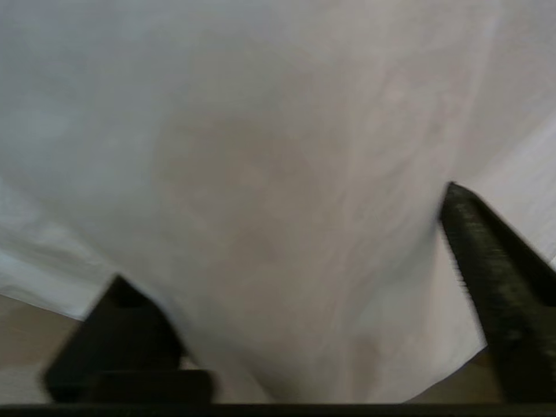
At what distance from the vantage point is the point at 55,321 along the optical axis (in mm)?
715

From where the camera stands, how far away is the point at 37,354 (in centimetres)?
68.3

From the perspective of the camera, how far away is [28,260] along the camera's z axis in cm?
50.4

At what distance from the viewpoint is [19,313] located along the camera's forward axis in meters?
0.718
